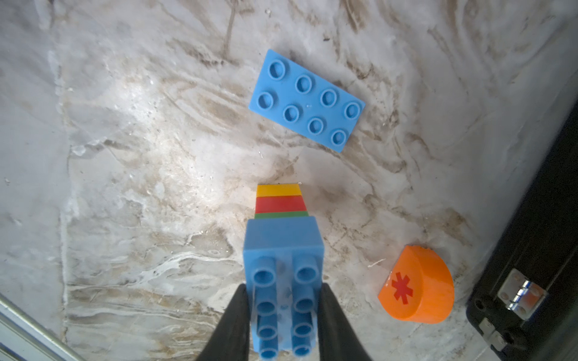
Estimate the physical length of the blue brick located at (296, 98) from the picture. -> 6.3 cm, roughly.
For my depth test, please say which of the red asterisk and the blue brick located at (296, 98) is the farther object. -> The more distant is the red asterisk.
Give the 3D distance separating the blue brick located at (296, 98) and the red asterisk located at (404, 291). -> ~18.0 cm
